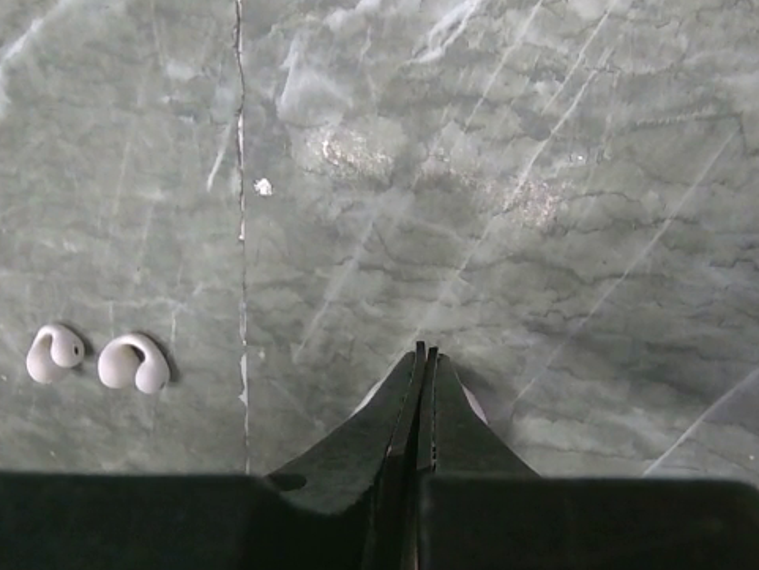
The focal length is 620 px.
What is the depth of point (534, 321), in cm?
16.9
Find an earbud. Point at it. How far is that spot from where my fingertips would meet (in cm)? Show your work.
Where the fingertips would meet: pixel (426, 367), depth ≈ 14.9 cm
Earbud: pixel (119, 365), depth ≈ 23.8 cm
Ahead = object depth - fingertip depth = 23.8 - 14.9 = 8.9 cm
Right of the fingertips ≈ -12.2 cm
Down from the fingertips ≈ 1.1 cm
Total distance = √(ahead² + right² + down²) = √(8.9² + (-12.2)² + 1.1²) = 15.1 cm
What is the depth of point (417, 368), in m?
0.130
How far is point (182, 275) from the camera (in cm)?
22.0
